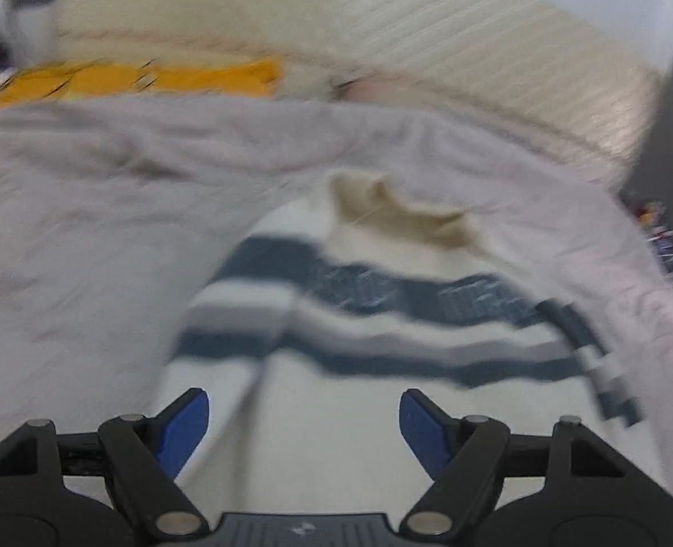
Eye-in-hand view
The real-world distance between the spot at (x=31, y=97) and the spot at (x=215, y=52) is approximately 46.0 cm.
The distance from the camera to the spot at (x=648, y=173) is 126.0 cm.
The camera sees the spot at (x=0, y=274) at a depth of 37.4 cm.
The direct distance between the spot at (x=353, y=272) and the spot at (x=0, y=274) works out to 42.6 cm.
